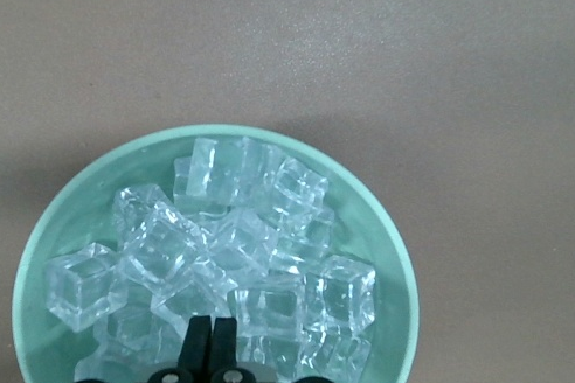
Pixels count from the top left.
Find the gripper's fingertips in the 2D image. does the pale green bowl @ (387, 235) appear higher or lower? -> The pale green bowl @ (387, 235) is higher in the 2D image.
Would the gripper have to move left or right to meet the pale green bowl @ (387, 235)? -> Should be right.
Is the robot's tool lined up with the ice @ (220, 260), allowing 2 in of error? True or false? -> true
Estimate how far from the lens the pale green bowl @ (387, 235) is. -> Roughly 6 in from the viewpoint.
